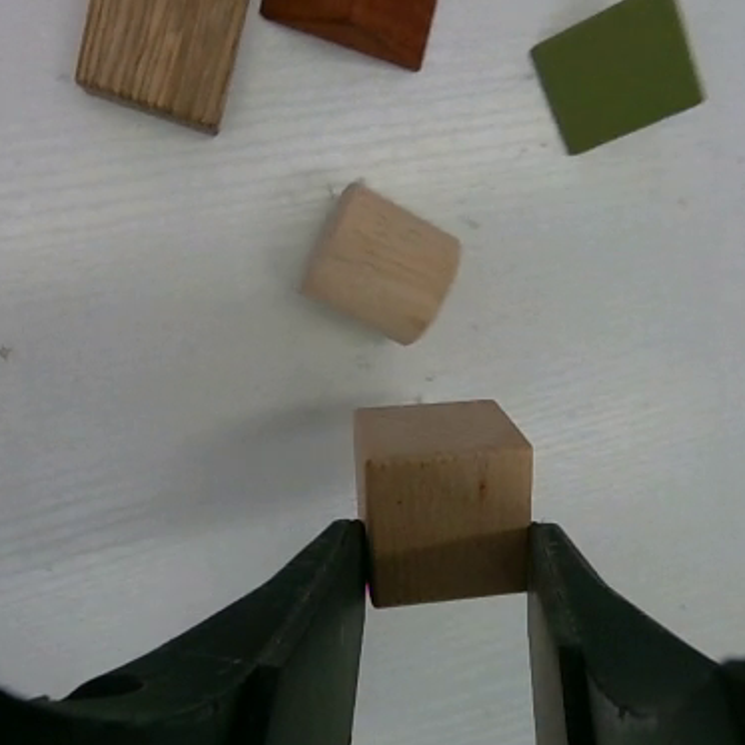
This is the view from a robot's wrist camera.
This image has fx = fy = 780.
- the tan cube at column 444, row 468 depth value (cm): 13
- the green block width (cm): 4
